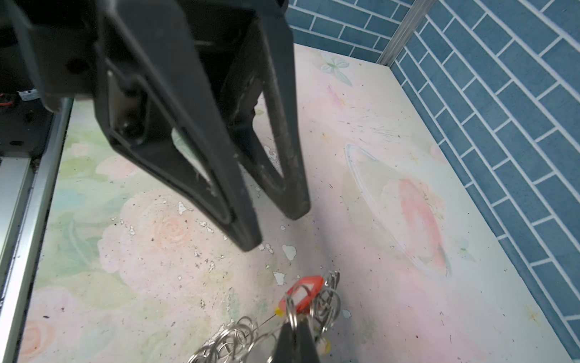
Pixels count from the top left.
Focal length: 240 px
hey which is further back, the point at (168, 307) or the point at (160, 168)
the point at (168, 307)

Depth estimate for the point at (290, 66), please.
approximately 10.2 cm

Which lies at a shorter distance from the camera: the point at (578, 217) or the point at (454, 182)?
the point at (578, 217)

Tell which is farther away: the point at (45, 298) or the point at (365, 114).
the point at (365, 114)

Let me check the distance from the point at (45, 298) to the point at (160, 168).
approximately 21.8 cm

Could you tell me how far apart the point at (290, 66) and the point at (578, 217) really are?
approximately 59.1 cm

